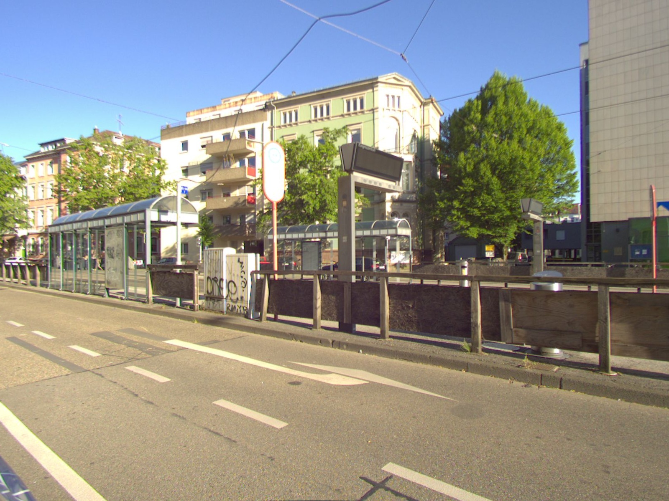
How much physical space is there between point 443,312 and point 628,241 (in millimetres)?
34699

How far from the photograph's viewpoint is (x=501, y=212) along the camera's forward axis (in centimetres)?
3141

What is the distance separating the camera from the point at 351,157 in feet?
23.7

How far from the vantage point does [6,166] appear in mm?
55917

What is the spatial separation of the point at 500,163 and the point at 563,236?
44.2 m

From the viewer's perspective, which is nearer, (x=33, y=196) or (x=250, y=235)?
(x=250, y=235)

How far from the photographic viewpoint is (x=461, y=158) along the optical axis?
30359 mm

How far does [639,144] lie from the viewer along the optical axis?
32.7 m

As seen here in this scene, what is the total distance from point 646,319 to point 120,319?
9.57 m

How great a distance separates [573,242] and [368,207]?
4378 cm

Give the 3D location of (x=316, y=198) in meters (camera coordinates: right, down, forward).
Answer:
(-1.31, -3.70, 30.16)

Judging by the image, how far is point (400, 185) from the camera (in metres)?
8.34

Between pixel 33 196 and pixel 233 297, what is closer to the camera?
pixel 233 297

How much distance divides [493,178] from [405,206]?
26.8 feet

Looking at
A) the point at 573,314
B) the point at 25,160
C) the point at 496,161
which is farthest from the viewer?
the point at 25,160

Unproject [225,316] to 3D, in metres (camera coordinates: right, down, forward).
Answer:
(-2.36, 1.40, 8.95)

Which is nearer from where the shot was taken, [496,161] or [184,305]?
[184,305]

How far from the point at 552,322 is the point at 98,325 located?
330 inches

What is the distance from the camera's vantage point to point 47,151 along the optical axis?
190ft

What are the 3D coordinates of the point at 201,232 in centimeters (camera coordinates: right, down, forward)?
(-1231, -163, 3822)

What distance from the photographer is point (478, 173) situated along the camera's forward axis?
2894 centimetres

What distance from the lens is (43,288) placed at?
17870mm

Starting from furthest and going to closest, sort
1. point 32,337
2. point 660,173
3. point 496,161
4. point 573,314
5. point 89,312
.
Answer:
point 660,173 → point 496,161 → point 89,312 → point 32,337 → point 573,314
